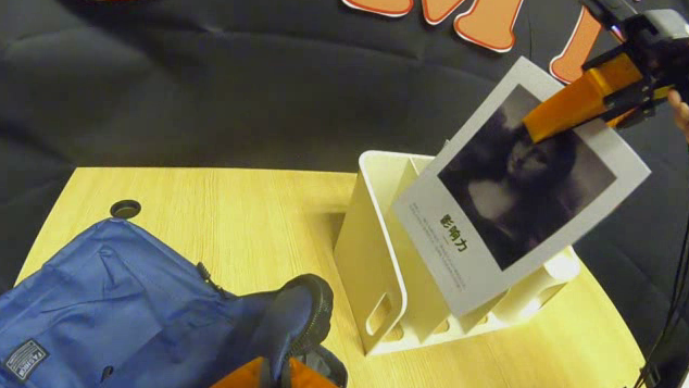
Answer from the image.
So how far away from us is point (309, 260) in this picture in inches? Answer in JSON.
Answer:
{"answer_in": 21.2}
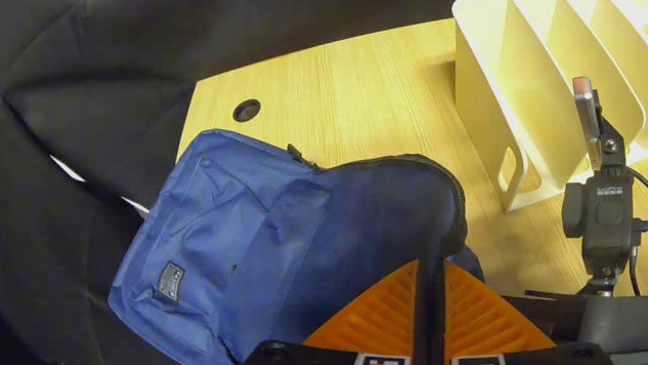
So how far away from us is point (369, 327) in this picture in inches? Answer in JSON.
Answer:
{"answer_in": 3.9}
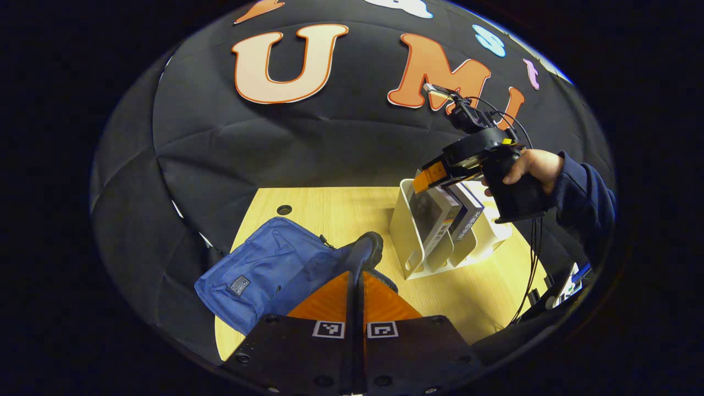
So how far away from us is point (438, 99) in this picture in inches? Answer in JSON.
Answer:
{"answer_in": 16.4}
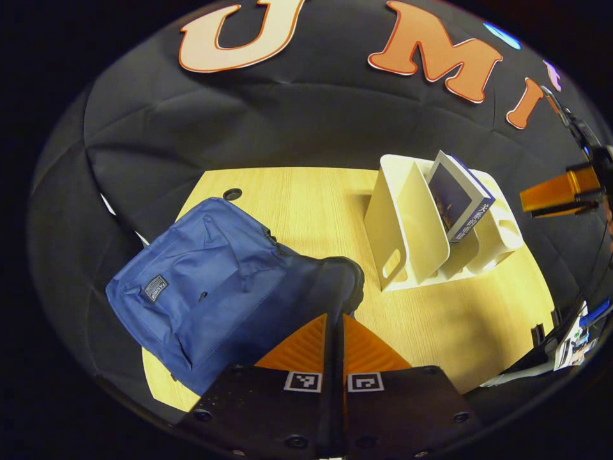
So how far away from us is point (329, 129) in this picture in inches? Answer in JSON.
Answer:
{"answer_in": 19.4}
